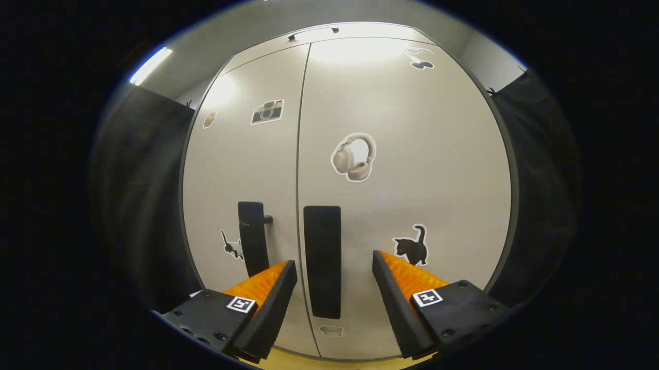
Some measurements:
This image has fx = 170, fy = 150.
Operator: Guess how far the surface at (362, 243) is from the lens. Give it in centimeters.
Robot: 15.4 cm.
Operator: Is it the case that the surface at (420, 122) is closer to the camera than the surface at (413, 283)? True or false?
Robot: False.
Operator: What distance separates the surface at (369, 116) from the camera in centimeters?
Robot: 15.9 cm.
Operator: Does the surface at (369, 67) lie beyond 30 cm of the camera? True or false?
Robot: False.
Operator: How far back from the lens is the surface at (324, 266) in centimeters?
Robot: 12.6 cm.
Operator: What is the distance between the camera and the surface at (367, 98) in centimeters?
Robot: 16.1 cm.
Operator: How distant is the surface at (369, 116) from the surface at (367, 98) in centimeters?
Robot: 2.9 cm.
